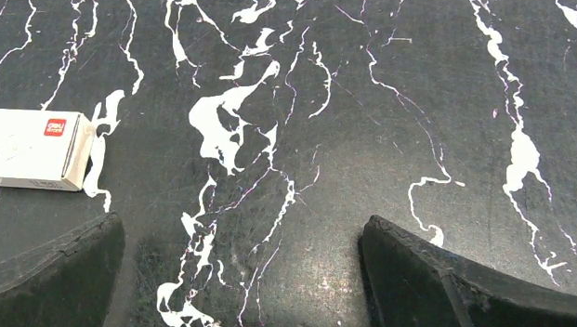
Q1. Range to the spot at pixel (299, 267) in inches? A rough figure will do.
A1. about 6 inches

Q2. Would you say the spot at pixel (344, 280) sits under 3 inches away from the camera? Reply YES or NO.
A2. NO

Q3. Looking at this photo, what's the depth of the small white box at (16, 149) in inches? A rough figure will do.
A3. about 6 inches

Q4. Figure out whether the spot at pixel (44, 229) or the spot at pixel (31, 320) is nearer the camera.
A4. the spot at pixel (31, 320)

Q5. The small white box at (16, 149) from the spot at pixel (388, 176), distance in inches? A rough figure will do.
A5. about 6 inches

